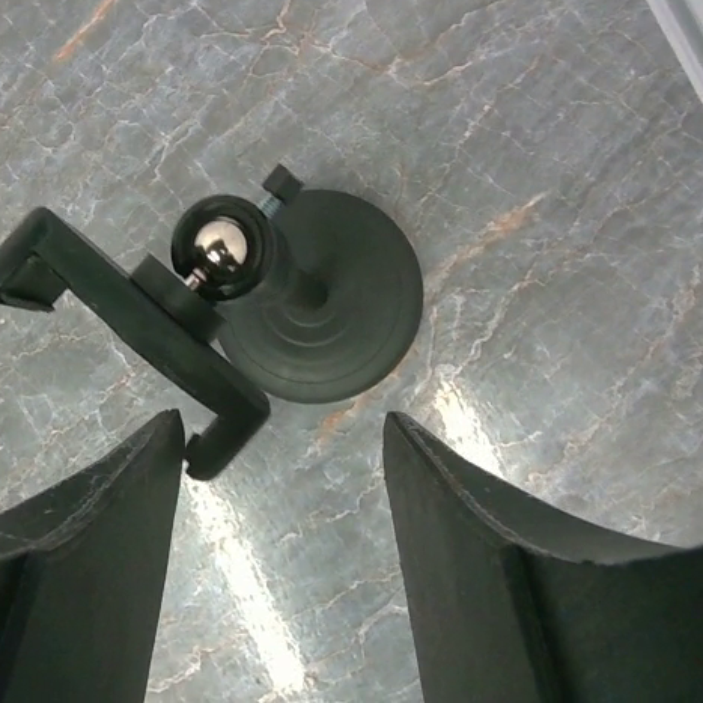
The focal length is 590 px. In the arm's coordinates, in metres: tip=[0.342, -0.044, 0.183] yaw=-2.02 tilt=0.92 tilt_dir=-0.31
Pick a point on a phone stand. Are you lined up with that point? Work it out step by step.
Phone stand: pixel (316, 334)
Spot straight below the gripper: (343, 394)
Error right in the image ≈ -0.013 m
Error up in the image ≈ 0.031 m
Image right, in the arm's axes = (cos(yaw), sin(yaw)) = (cos(-2.02), sin(-2.02)) = (-0.434, -0.901)
Image up, in the arm's axes = (-sin(yaw), cos(yaw)) = (0.901, -0.434)
Move = error right * image right + error up * image up = -0.013 * (-0.434, -0.901) + 0.031 * (0.901, -0.434) = (0.034, -0.002) m
New position = tip + move = (0.342, -0.044) + (0.034, -0.002) = (0.376, -0.046) m
Length of the move = sqrt(0.034^2 + (-0.002)^2) = 0.034 m
Lined up (within 0.02 m)? 0.034 >= 0.02, so no
